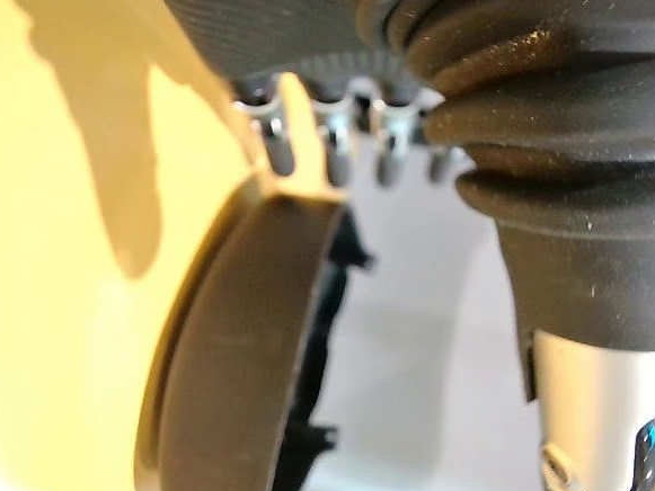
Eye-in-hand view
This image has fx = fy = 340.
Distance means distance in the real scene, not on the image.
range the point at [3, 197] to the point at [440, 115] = 7.3 centimeters
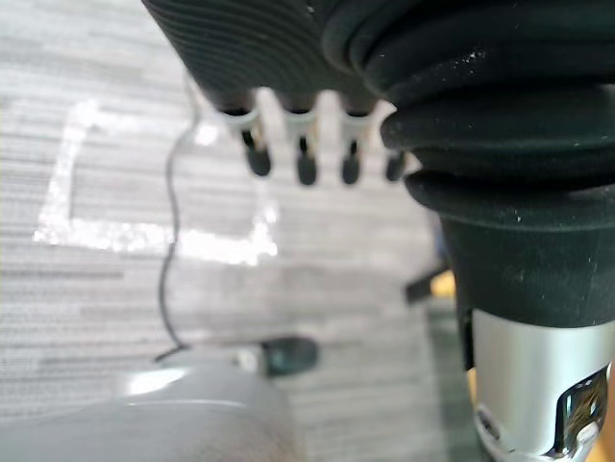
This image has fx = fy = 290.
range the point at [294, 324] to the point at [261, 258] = 13.8 centimeters
